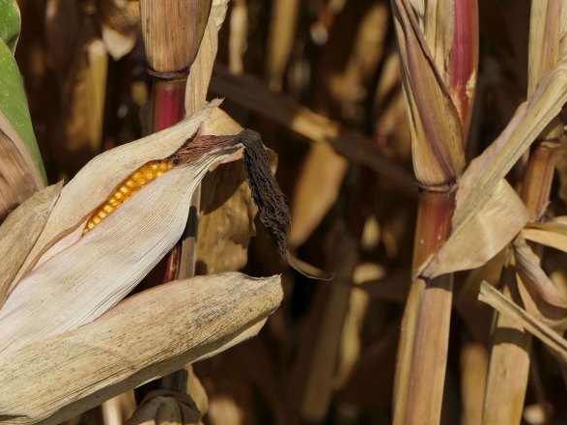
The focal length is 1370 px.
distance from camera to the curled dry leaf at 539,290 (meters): 0.908
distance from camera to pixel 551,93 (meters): 0.853
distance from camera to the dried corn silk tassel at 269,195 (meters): 0.736
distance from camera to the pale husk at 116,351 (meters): 0.736
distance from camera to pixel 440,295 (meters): 0.866
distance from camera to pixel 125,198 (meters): 0.751
